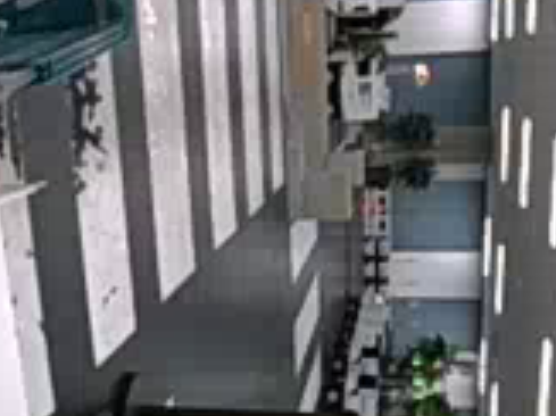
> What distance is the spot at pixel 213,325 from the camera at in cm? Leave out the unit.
408
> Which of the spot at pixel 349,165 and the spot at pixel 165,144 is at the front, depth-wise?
spot at pixel 165,144
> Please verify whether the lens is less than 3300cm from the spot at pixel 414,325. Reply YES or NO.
YES
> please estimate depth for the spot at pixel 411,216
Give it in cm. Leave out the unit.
1460
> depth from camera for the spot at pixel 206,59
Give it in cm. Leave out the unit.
401
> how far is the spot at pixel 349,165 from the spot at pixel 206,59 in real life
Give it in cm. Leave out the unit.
436
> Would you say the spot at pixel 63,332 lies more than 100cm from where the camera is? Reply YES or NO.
YES
